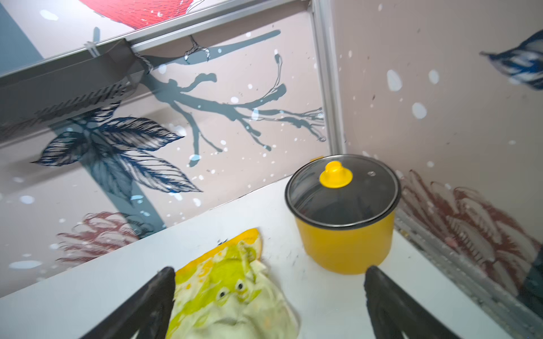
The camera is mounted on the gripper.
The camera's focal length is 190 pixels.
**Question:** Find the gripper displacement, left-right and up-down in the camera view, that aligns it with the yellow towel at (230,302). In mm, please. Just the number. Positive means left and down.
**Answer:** 68, 247

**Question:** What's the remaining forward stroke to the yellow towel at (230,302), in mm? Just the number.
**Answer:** 129

